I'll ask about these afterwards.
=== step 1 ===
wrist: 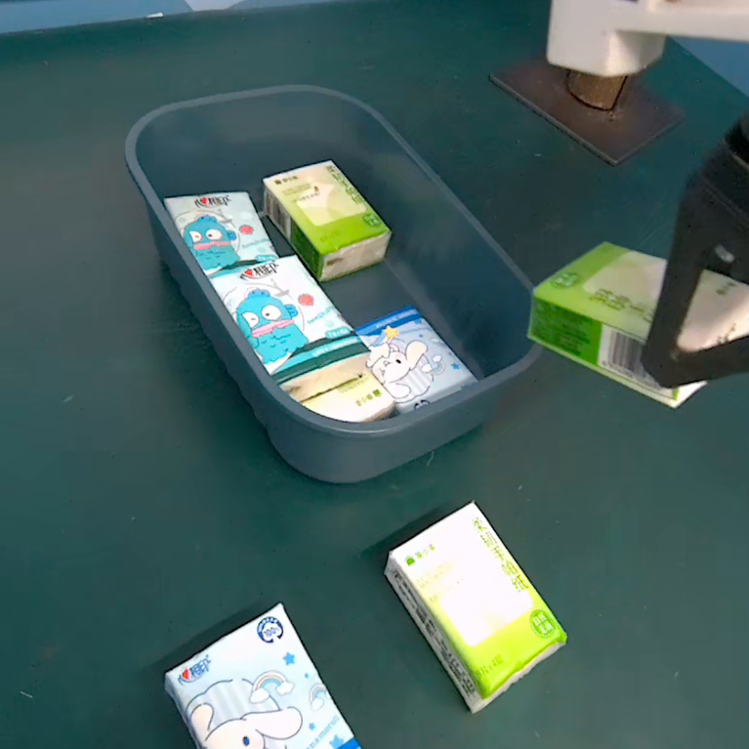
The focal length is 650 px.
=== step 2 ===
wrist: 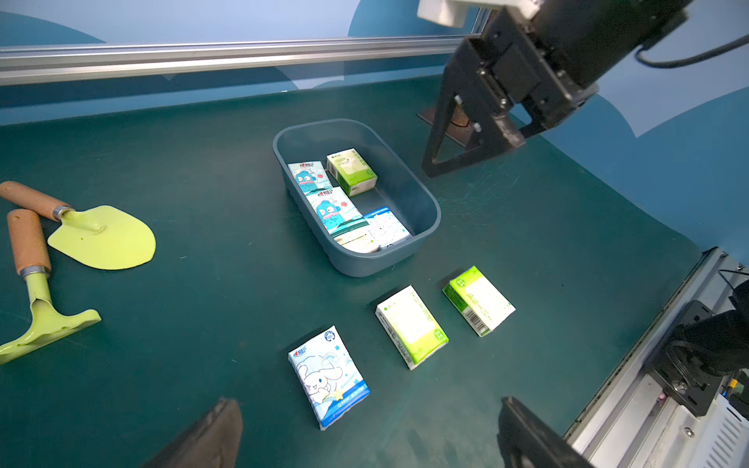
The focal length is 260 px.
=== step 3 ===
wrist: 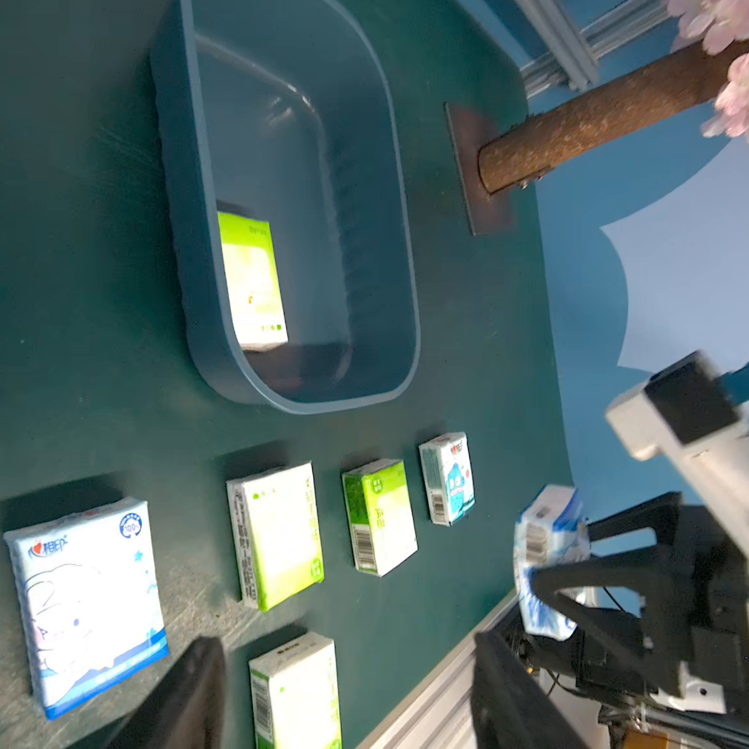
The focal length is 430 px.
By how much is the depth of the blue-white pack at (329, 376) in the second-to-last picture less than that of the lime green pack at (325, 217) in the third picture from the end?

156 millimeters.

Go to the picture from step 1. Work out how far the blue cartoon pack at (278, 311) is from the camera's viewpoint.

332 millimeters.

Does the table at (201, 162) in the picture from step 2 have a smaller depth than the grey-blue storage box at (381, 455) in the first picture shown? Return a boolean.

False

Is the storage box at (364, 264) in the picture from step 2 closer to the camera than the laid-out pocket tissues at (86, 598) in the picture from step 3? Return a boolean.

False

